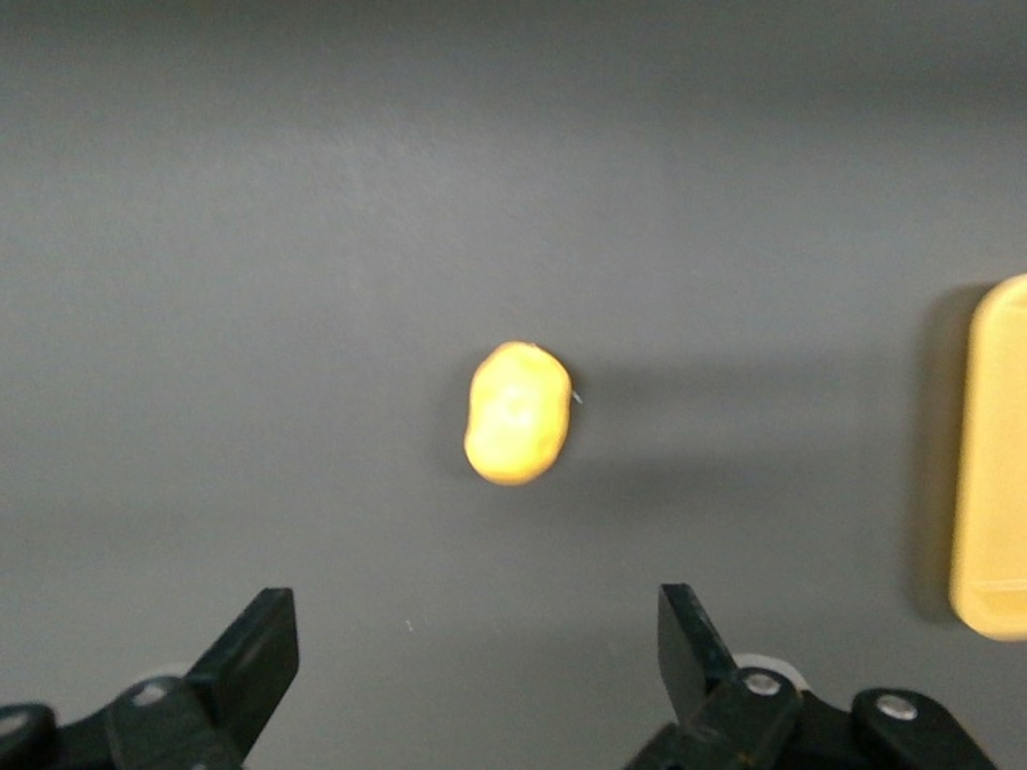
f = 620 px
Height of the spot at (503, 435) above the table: 5 centimetres
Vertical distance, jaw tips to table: 29 centimetres
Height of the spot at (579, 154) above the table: 0 centimetres
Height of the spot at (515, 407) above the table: 5 centimetres
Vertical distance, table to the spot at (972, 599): 2 centimetres
